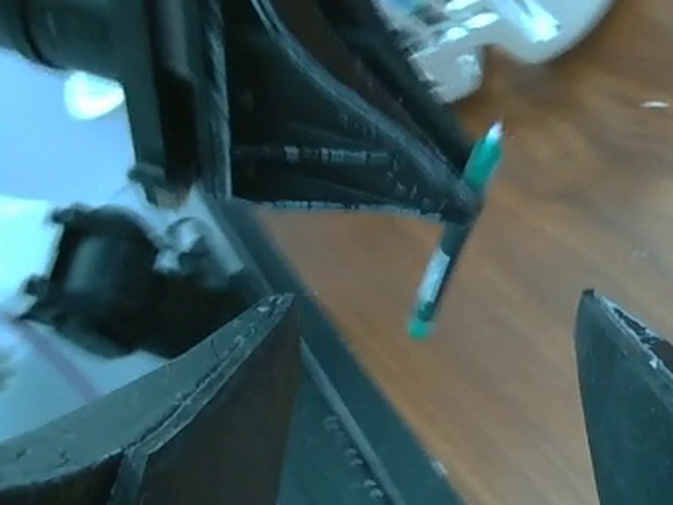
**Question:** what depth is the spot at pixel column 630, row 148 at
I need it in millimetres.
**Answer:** 404 millimetres

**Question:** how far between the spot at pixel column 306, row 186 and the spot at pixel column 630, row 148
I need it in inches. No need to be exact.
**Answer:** 9 inches

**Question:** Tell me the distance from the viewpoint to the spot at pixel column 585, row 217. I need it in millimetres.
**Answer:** 409 millimetres

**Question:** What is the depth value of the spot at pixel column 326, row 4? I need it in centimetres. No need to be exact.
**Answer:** 22 centimetres

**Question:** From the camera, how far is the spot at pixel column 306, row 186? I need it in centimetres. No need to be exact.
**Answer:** 25 centimetres

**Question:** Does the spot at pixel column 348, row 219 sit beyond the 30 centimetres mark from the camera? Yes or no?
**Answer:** yes

